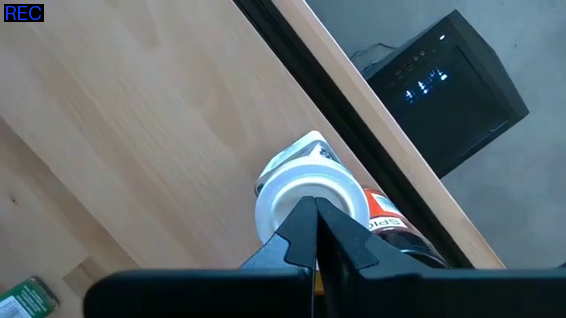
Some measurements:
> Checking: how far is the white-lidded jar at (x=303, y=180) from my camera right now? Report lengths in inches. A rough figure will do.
4in
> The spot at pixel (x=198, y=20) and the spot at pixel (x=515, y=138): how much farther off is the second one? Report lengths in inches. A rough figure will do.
31in
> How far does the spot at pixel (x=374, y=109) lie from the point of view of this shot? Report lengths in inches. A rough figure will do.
9in
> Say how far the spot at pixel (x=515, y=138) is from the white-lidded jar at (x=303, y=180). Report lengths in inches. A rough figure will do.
47in
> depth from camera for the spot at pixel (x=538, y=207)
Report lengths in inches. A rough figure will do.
41in
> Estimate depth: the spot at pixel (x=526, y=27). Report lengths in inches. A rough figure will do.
37in
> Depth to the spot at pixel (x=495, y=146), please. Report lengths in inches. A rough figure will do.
39in
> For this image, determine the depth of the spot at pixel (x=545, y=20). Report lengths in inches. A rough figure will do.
37in
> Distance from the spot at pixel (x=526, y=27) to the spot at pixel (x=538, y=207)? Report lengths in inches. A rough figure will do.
25in
